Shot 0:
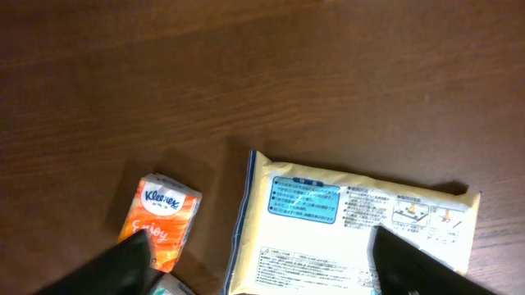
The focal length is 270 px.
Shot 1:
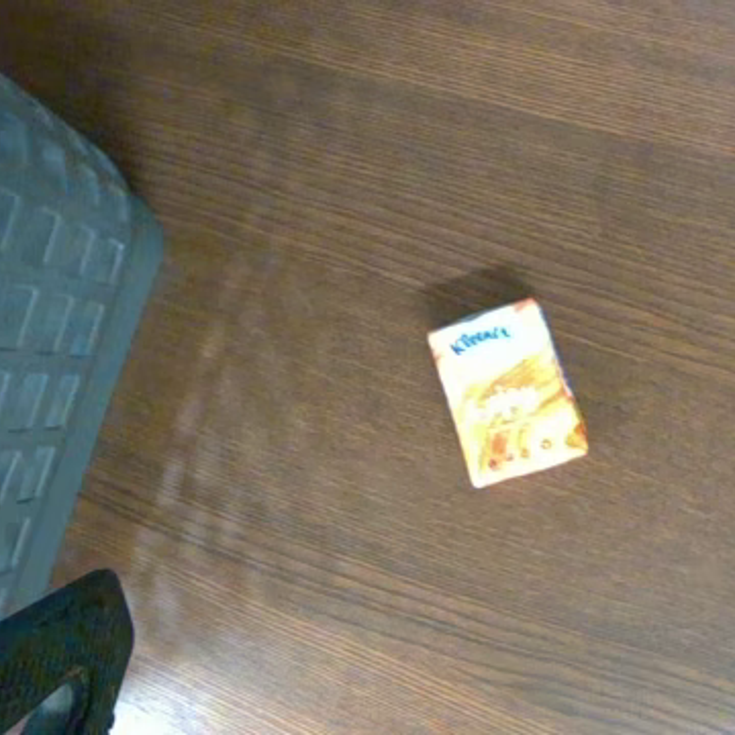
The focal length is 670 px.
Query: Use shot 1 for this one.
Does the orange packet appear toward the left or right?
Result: right
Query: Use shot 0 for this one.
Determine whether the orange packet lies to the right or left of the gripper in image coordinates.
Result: left
